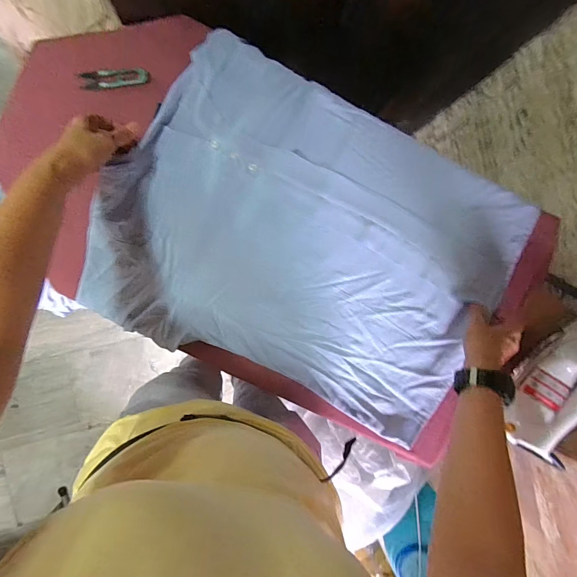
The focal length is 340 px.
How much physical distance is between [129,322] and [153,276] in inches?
3.16

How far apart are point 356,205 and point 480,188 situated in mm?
200

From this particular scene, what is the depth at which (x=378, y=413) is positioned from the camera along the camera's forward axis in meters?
0.560

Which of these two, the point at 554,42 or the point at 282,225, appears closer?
the point at 282,225

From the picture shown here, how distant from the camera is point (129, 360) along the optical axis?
131.1cm

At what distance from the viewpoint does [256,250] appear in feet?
1.764

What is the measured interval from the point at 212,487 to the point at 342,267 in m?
0.358

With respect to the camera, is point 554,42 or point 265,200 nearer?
point 265,200

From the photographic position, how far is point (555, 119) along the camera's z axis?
625mm

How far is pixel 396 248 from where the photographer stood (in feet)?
1.775

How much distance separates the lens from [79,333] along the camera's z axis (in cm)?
131.3

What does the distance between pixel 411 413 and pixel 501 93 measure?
69.5 centimetres

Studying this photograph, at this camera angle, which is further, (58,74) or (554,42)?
(554,42)

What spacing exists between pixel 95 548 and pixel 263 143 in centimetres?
49.9

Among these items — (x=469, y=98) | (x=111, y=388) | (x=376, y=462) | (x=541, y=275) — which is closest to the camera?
(x=541, y=275)

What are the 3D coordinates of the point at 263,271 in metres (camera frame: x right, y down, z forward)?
(-0.040, -0.027, 0.542)

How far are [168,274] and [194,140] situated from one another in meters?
0.206

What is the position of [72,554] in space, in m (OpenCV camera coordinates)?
(-0.122, 0.151, 0.194)

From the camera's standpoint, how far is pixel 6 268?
12.68 inches

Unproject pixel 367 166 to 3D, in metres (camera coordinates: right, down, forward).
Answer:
(0.122, -0.189, 0.530)

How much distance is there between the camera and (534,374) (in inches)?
21.90

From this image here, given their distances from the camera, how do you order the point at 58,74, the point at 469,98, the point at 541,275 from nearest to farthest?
the point at 58,74 → the point at 541,275 → the point at 469,98

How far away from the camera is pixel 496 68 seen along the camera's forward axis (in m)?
0.726
